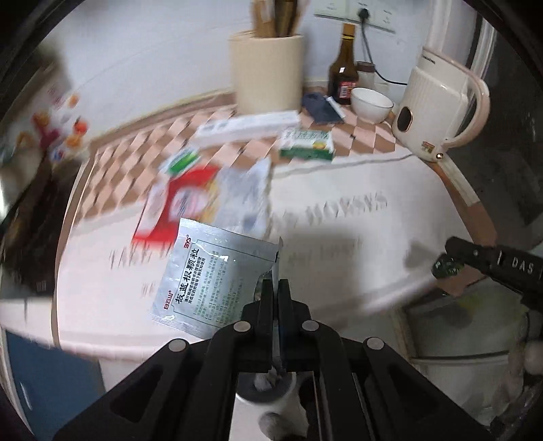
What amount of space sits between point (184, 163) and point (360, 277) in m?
0.381

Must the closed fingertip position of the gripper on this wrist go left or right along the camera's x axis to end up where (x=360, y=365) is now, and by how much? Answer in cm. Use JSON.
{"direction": "right", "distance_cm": 3.4}

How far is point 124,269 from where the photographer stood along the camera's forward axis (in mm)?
281

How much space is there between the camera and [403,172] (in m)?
0.364

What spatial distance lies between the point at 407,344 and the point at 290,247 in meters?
0.962

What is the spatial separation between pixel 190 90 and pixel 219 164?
0.298 m

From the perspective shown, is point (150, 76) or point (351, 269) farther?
point (150, 76)

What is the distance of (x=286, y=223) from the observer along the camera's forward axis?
0.314 metres

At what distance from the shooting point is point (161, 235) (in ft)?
1.014

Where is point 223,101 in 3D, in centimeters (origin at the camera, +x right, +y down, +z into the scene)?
(-12.7, -34.5, 48.1)

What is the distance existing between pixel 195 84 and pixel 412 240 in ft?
2.043

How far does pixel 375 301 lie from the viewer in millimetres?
249

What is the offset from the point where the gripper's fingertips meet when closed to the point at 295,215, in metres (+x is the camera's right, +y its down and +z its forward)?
(0.038, -0.057, 0.190)

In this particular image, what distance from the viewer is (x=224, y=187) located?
1.159 ft

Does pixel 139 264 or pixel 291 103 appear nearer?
pixel 139 264

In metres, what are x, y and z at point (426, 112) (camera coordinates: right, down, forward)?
(0.295, -0.224, 0.271)

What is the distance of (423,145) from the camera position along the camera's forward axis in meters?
0.339

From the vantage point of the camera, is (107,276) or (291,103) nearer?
(107,276)

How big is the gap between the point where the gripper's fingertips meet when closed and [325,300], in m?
0.154

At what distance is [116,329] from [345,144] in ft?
1.787

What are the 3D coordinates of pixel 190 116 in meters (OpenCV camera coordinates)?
(-0.218, -0.307, 0.480)

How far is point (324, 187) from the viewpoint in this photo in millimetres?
346

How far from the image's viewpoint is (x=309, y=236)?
0.991ft

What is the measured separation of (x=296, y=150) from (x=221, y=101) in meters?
0.288

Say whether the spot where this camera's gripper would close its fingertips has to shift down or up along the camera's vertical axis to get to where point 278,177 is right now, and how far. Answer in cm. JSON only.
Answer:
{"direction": "up", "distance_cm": 12.6}
